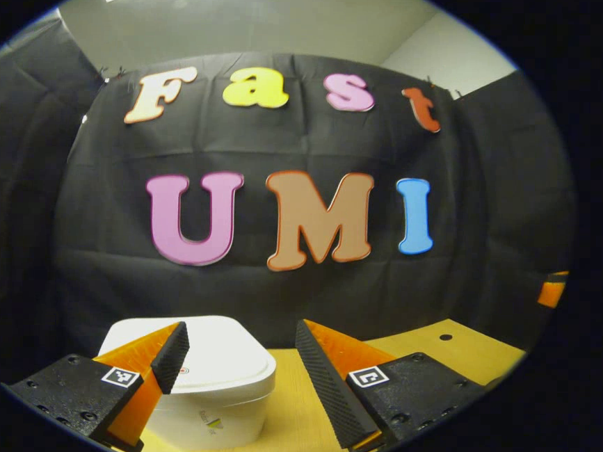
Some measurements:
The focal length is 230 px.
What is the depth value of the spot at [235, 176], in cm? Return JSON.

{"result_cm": 55.8}

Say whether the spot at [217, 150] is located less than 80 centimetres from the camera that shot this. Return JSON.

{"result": true}

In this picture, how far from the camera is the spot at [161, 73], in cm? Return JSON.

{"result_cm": 56.3}

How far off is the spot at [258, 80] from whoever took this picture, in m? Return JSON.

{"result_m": 0.612}

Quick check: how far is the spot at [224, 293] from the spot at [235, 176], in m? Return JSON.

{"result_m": 0.374}

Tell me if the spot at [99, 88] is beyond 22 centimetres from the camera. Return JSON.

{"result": true}

